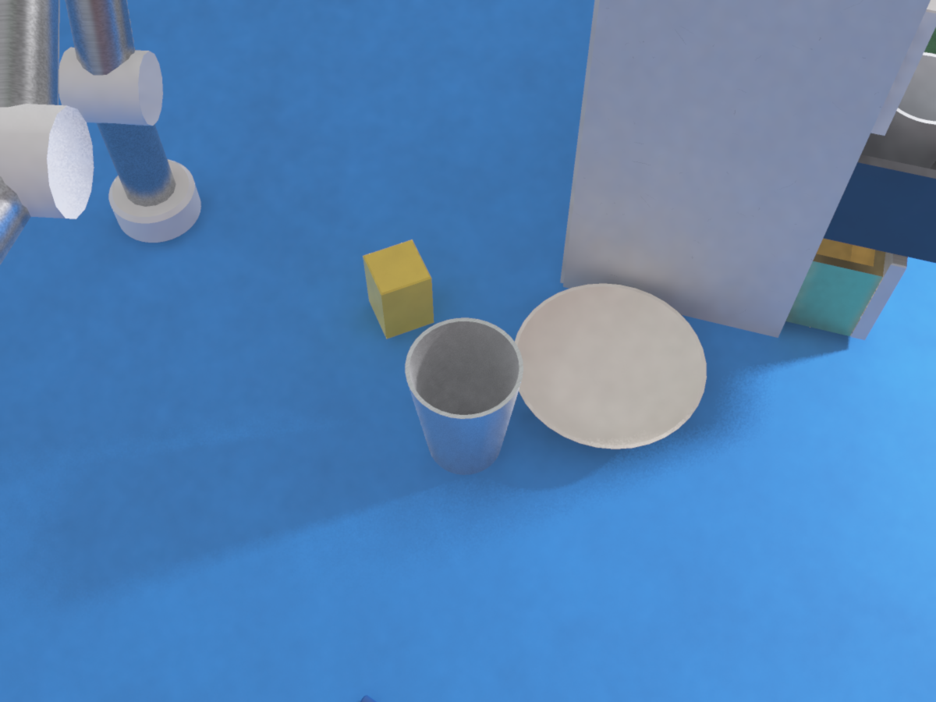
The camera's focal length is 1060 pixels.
Prompt: i need the depth for the spot at pixel [829, 174]
Measure in centimetres. Use a full sentence.
Response: The photo places the spot at pixel [829, 174] at a depth of 73.1 cm.

Prompt: Looking at this photo, what's the depth of the block @ [399, 288]? Measure in centimetres. Tell me briefly.
Response: The block @ [399, 288] sits 84.6 cm from the camera.

Prompt: Measure how far the block @ [399, 288] and the bowl @ [610, 366] are from each other. Measure in centimetres. Use a full sentence.
Response: The distance from the block @ [399, 288] to the bowl @ [610, 366] is 18.7 cm.

